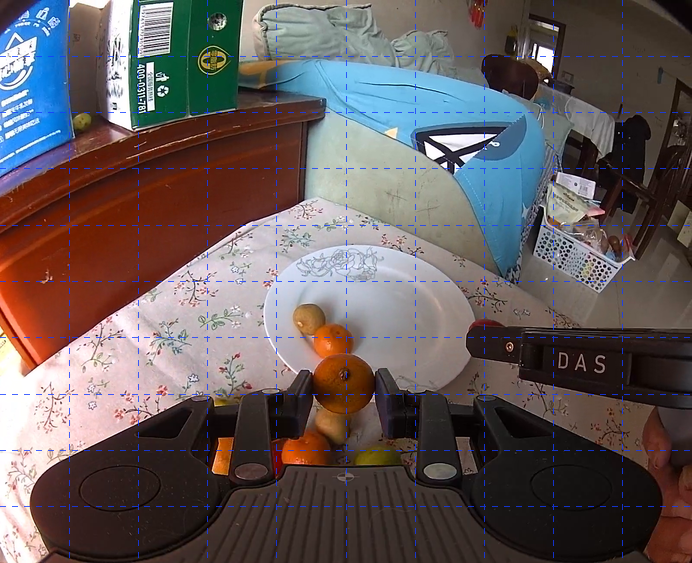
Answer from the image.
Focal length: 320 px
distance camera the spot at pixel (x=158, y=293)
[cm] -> About 30.4 cm.
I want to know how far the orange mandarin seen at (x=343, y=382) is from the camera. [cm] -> About 13.9 cm.
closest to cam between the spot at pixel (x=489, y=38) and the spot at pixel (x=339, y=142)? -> The spot at pixel (x=339, y=142).
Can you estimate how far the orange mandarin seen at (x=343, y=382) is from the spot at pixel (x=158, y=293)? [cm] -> About 26.3 cm.
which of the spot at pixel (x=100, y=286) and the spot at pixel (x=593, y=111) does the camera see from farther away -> The spot at pixel (x=593, y=111).
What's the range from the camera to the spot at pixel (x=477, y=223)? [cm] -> About 36.0 cm.
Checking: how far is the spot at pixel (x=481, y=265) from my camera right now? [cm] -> About 38.8 cm.
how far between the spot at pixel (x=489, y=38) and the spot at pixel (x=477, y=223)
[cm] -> About 231.1 cm.
